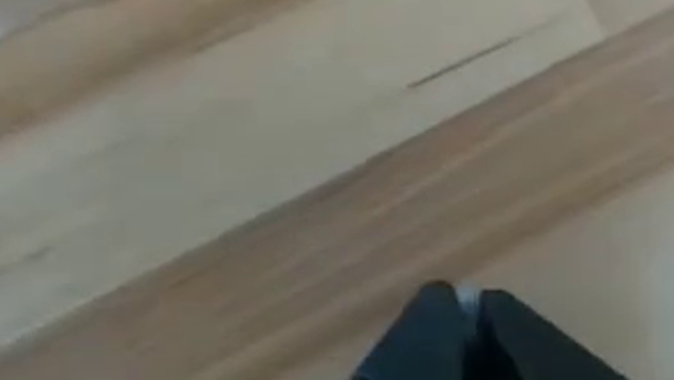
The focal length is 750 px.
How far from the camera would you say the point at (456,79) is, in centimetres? 11.0 cm
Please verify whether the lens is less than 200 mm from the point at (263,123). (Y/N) Y
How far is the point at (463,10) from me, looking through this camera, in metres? 0.110 m
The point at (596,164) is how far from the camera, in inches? 4.2 in
